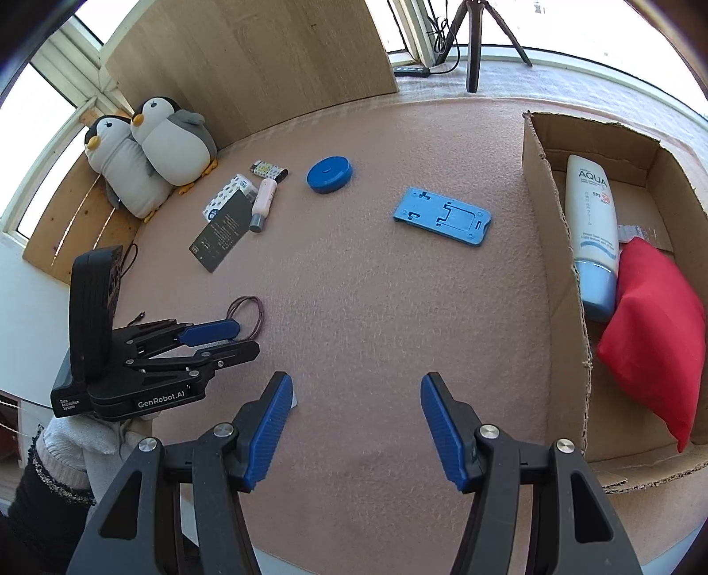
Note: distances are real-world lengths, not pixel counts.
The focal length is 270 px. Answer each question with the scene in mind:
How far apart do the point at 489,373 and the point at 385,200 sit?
0.17m

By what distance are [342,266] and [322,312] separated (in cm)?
4.2

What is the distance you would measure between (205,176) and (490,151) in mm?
480

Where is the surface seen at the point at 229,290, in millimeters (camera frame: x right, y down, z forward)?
(-134, -18, 270)

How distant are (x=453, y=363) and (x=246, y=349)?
0.16 metres

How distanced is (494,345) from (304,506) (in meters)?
0.18

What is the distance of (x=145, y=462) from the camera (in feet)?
0.17

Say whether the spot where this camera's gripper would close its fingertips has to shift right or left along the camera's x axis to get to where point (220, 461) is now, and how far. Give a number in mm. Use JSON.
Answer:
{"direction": "left", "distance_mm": 39}

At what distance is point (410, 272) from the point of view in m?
0.20

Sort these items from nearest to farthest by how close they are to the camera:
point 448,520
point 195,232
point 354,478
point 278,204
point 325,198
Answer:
point 448,520 < point 354,478 < point 325,198 < point 278,204 < point 195,232

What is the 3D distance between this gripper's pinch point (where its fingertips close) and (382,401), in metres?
0.06

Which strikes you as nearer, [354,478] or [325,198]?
[354,478]

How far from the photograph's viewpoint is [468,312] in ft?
0.58

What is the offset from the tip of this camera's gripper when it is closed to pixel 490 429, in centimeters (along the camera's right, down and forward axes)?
(4.1, 0.1, -5.8)

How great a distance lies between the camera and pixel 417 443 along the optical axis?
6.20 inches

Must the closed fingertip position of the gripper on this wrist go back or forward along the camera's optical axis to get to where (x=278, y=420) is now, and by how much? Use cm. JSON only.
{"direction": "back", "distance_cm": 3.6}

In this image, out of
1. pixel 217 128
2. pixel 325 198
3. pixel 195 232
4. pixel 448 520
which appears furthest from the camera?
pixel 217 128

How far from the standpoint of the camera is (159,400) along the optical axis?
0.13m

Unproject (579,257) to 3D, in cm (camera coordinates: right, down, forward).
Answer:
(14.1, -3.2, 12.8)

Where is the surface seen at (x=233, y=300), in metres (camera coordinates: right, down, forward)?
(-0.125, -0.007, 0.261)

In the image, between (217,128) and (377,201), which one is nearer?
(377,201)

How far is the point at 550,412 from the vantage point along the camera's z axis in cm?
12.8

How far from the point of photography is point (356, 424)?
176 mm

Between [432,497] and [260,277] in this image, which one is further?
[260,277]

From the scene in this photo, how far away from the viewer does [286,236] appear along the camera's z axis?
0.869ft

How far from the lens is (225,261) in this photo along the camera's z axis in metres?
0.29

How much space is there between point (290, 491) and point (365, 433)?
8.0 centimetres
